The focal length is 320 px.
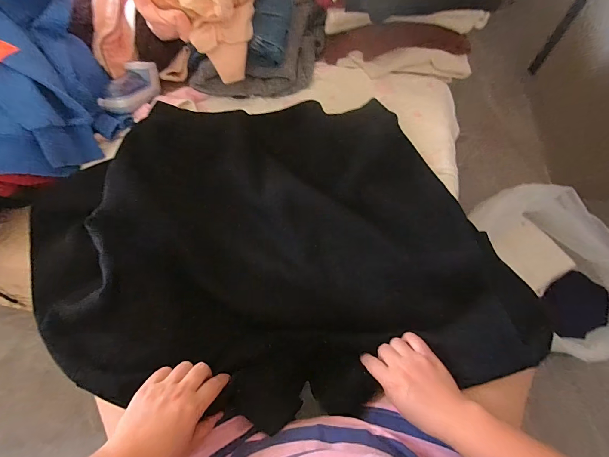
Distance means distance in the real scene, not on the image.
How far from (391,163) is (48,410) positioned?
0.904 m

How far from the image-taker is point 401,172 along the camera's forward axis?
0.493m

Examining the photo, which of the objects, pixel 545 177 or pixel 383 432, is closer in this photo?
pixel 383 432

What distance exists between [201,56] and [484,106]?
107.7 cm

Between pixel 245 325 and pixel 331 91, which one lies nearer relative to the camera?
pixel 245 325

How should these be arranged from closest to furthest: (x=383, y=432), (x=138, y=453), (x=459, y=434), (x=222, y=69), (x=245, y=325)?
(x=138, y=453), (x=459, y=434), (x=383, y=432), (x=245, y=325), (x=222, y=69)

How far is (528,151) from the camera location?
1104 mm

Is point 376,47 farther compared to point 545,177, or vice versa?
point 545,177

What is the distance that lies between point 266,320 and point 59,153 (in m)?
0.404

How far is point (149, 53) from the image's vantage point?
59.1 centimetres

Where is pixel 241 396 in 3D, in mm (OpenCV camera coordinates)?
(-82, 219, 418)

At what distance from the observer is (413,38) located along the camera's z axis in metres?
0.571

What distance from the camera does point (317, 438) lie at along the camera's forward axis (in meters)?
0.362

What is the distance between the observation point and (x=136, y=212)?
427mm

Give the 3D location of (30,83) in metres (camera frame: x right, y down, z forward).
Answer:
(-0.391, -0.207, 0.459)

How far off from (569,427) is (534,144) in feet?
2.726

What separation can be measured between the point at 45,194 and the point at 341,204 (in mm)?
452

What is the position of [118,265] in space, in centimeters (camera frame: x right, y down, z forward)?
(-23.8, 4.7, 41.1)

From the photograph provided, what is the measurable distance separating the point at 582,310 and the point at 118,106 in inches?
39.52

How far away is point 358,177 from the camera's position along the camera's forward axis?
1.581 ft

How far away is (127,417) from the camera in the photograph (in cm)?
33.1

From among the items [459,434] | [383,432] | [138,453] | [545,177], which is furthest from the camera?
[545,177]

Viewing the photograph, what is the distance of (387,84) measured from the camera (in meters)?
0.604
